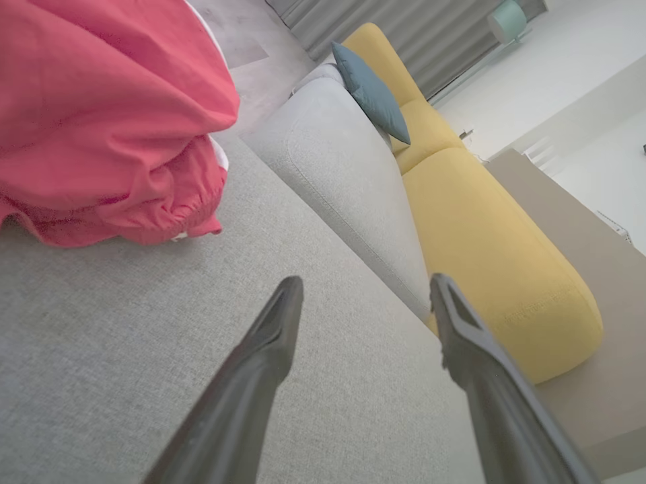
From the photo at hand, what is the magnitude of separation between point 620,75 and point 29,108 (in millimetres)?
2317

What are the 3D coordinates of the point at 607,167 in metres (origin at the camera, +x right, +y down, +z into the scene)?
(1.456, -0.393, 1.510)

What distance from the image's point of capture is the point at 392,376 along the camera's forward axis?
35.3cm

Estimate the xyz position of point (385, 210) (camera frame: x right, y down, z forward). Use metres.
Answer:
(0.159, -0.080, 0.818)

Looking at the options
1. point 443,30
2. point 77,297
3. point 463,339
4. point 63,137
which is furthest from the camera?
point 443,30

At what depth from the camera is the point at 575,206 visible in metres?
1.157

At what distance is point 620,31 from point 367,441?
2.783 m

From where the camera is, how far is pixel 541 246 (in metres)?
0.800

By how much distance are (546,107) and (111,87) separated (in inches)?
88.74

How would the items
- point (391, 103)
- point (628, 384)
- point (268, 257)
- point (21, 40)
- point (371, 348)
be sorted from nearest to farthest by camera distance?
point (21, 40)
point (268, 257)
point (371, 348)
point (628, 384)
point (391, 103)

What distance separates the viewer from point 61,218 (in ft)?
0.604

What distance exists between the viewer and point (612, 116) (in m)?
1.619

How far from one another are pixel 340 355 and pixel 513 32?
3.372 meters

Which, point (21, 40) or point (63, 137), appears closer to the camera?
point (21, 40)

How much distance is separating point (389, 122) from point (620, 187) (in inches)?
45.48

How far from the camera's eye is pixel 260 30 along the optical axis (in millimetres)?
2353

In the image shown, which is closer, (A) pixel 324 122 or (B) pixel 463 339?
(B) pixel 463 339

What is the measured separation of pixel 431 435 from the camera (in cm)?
34.5

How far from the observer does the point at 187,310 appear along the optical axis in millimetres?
218

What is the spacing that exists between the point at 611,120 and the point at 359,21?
244.9 cm

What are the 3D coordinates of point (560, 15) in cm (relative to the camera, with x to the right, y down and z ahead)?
(204.5, -197.5, 260.6)

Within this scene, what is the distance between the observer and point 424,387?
0.397m

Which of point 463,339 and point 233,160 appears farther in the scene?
point 233,160
